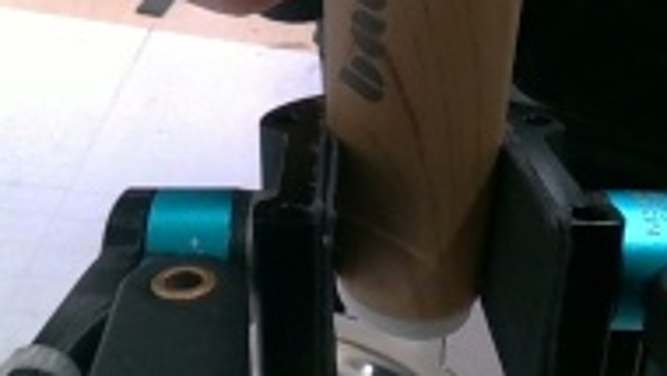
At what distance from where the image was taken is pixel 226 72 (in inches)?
19.18

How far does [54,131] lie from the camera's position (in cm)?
39.7

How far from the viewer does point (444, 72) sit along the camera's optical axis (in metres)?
0.084

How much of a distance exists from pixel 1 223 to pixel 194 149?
0.354 feet

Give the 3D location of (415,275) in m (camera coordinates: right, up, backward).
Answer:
(0.010, -0.011, -0.096)

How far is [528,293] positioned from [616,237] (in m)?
0.012

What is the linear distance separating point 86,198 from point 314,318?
0.982 feet

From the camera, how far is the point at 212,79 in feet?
1.557

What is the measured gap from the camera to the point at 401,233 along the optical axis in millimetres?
94

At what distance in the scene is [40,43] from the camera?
475mm

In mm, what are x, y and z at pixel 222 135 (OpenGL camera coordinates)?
(-61, 30, -422)

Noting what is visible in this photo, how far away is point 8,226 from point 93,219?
0.035m

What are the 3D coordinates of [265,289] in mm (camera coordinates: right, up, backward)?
(-7, -10, -79)

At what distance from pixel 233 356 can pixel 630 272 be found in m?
0.040

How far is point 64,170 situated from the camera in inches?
14.65

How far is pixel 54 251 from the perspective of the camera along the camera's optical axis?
32.5 cm

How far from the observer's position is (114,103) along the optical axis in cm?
43.1
